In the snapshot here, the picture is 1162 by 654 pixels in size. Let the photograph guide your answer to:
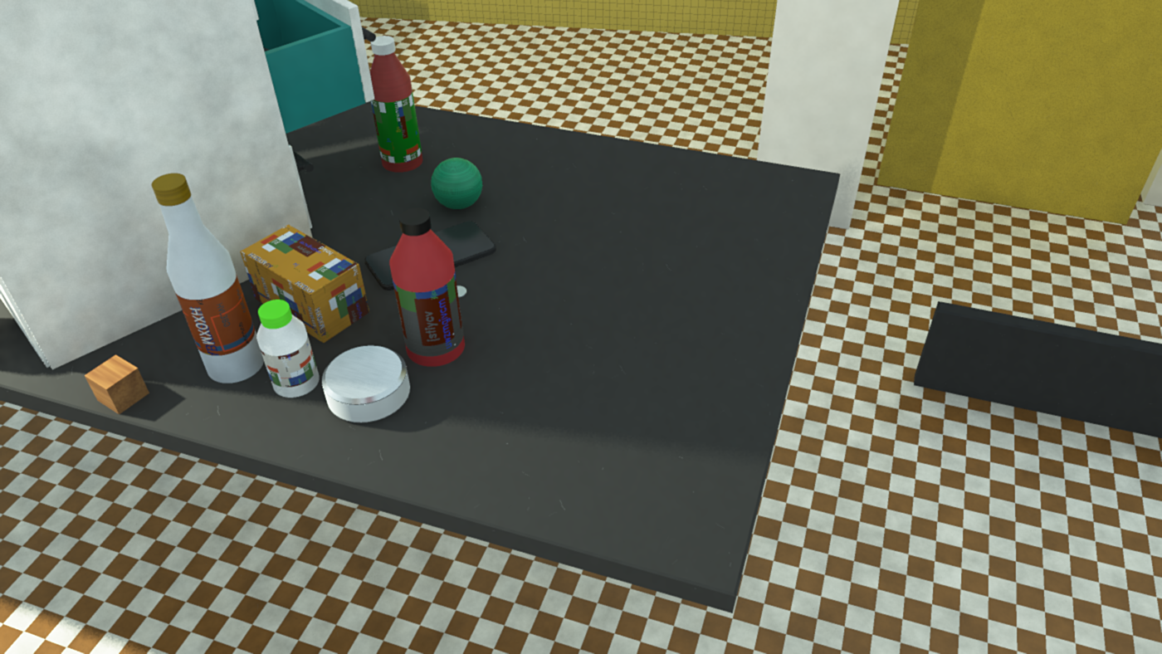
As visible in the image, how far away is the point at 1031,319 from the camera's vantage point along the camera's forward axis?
1826 millimetres

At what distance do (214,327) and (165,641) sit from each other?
36.09 inches

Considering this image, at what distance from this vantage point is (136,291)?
1.004m

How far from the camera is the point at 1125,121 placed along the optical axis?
2.271 metres

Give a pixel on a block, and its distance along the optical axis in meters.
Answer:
[117, 384], 0.915 meters

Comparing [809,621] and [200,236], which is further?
[809,621]

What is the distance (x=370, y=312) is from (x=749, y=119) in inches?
83.62

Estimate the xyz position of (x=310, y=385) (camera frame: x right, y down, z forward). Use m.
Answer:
(-0.283, 0.061, 0.948)

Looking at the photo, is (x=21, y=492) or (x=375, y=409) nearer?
(x=375, y=409)

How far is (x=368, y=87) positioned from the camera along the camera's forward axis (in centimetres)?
110.3

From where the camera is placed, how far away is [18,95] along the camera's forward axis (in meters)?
0.829

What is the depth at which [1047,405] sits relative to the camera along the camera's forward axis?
6.269 feet

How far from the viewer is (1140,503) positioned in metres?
1.750

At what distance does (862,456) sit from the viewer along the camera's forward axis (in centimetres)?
184.8

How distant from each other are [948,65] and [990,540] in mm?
1258

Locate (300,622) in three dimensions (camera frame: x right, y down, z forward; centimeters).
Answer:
(-49.1, 51.8, 158.6)

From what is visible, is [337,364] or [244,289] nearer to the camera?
[337,364]

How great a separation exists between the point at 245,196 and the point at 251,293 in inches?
4.58
